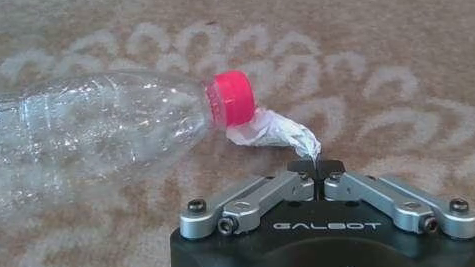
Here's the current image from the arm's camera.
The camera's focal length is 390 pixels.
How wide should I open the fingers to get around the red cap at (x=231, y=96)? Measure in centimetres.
about 2.6 cm
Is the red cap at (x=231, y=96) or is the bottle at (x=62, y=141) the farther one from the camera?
the red cap
